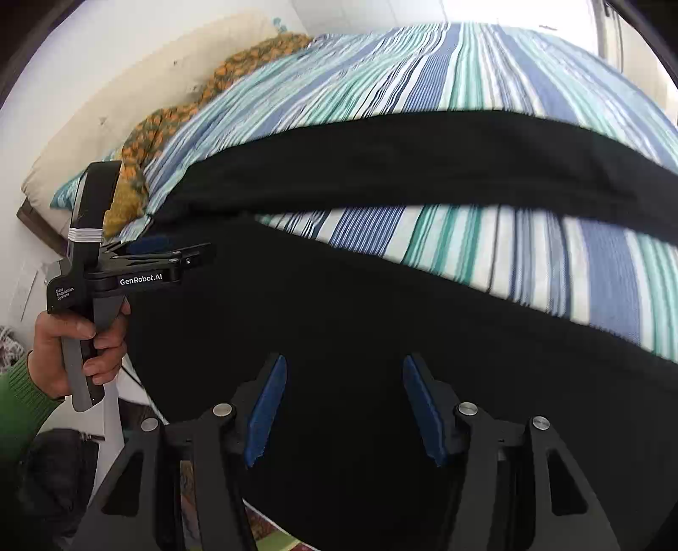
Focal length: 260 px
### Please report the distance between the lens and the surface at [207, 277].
22.9 centimetres

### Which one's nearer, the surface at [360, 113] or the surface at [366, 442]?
the surface at [366, 442]

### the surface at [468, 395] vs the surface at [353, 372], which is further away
the surface at [353, 372]

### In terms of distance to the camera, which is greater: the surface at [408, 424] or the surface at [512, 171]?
the surface at [512, 171]

